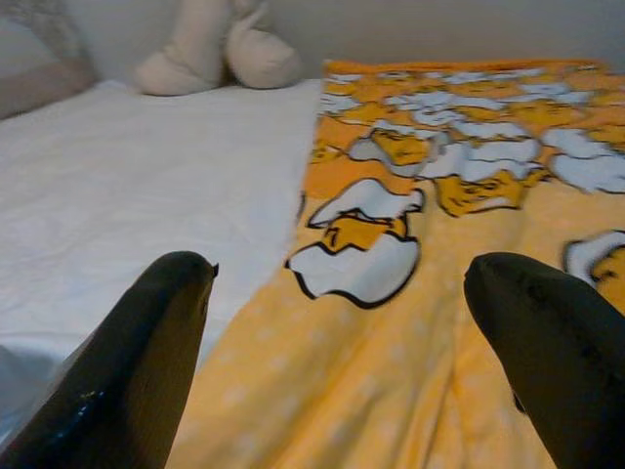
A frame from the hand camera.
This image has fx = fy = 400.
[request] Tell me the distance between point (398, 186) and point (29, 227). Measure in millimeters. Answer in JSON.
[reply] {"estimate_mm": 464}
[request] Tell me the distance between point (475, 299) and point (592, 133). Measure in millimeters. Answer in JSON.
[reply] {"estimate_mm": 685}
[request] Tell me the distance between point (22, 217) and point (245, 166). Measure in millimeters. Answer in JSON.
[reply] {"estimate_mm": 305}
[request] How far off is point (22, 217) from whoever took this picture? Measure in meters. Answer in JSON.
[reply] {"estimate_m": 0.517}
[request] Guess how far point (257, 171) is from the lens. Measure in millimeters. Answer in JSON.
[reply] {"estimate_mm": 601}
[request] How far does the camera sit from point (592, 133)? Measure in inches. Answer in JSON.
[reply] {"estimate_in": 24.7}
